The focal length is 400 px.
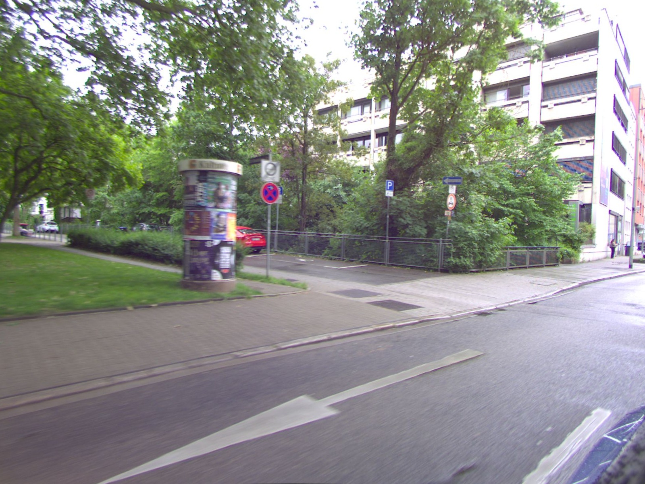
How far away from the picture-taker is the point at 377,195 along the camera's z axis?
2020cm

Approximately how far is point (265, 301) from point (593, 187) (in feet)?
105

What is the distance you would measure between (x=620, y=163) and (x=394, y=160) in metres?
30.8

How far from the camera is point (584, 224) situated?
91.7ft

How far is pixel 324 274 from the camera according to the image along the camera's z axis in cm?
1337

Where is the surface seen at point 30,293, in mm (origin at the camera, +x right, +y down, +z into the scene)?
(-5123, 862, 6694)

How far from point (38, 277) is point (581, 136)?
35.9 meters

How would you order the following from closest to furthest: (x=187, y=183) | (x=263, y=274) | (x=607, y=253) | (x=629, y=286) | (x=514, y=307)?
(x=187, y=183), (x=514, y=307), (x=263, y=274), (x=629, y=286), (x=607, y=253)

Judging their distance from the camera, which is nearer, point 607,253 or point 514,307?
point 514,307

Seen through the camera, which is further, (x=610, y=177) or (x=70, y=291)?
(x=610, y=177)

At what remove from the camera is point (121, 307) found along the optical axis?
6672 mm

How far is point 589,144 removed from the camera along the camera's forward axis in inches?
1241

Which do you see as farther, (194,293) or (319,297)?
(319,297)

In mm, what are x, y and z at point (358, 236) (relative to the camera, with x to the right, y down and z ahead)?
(1653, -224, 18816)

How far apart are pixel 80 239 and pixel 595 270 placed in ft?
83.5

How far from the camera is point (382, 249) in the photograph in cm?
1889

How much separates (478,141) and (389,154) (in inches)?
331

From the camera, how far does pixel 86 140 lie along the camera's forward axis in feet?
62.3

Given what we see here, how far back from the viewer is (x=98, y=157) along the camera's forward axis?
746 inches

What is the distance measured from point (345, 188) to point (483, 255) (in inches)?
618

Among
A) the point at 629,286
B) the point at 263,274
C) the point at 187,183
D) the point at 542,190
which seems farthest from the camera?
the point at 542,190

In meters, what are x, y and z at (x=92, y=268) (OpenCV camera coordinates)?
(-6.49, 0.72, 10.87)

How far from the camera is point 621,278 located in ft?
55.1
